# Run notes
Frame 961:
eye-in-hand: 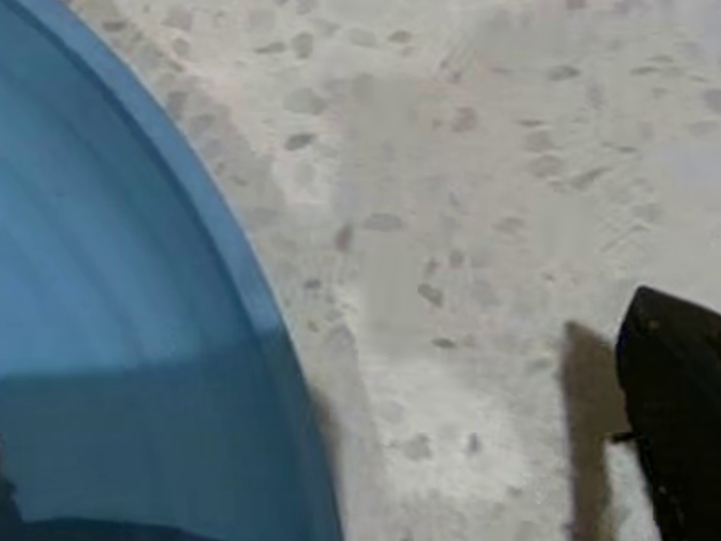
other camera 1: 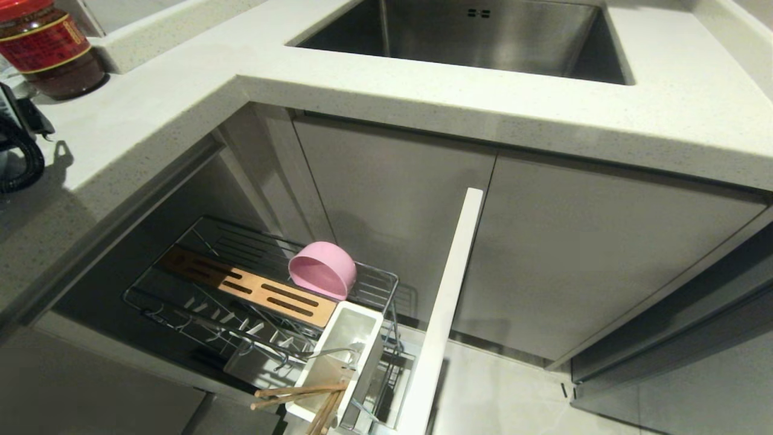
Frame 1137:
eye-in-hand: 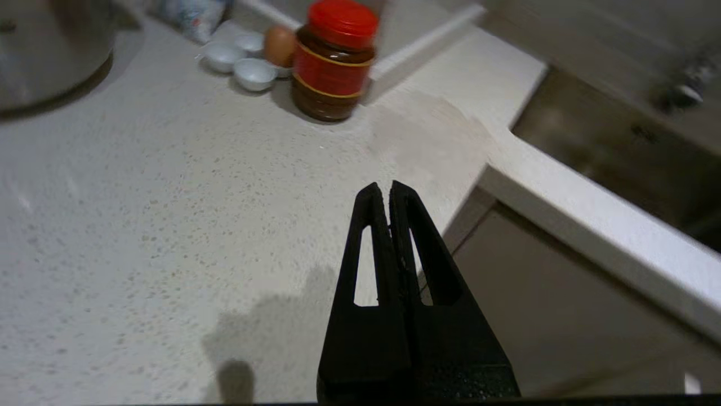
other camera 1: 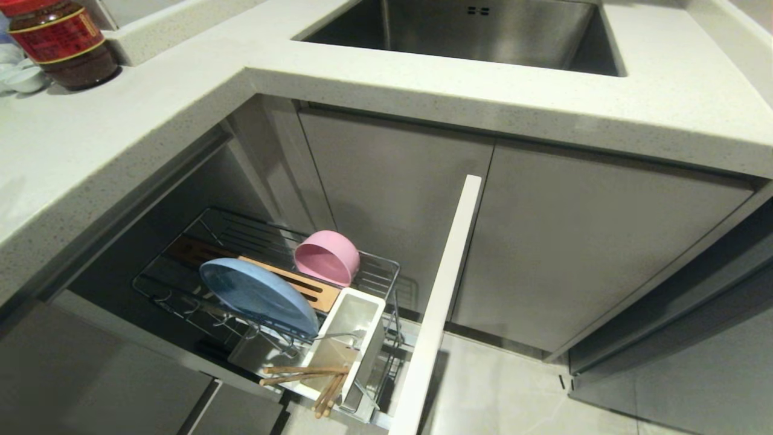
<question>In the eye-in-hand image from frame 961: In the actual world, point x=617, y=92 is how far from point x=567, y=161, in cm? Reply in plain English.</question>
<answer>The actual distance between point x=617, y=92 and point x=567, y=161 is close to 1.0 cm.</answer>
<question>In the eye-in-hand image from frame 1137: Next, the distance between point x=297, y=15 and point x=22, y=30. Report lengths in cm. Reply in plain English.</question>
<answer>The real-world distance between point x=297, y=15 and point x=22, y=30 is approximately 29.2 cm.</answer>
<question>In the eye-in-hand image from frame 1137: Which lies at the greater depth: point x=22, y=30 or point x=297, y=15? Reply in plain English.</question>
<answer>Measured from the camera, the farther of point x=22, y=30 and point x=297, y=15 is point x=297, y=15.</answer>
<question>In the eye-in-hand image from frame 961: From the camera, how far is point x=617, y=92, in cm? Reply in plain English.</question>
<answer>Point x=617, y=92 appears at a camera distance of 15.6 cm.</answer>
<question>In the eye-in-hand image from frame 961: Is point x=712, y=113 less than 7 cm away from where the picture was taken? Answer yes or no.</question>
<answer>No.</answer>
